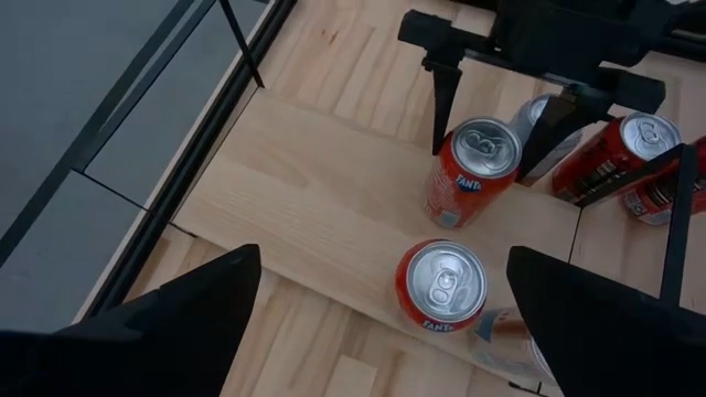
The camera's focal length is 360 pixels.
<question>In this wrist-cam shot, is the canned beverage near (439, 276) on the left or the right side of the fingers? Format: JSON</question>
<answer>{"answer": "right"}</answer>
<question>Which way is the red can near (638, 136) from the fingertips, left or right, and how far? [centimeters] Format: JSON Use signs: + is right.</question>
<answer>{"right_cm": 25.3}</answer>
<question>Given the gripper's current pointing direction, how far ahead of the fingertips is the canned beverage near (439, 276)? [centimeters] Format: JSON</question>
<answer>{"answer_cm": 11.5}</answer>
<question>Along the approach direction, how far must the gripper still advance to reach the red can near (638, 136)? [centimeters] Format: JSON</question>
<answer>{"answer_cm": 23.5}</answer>
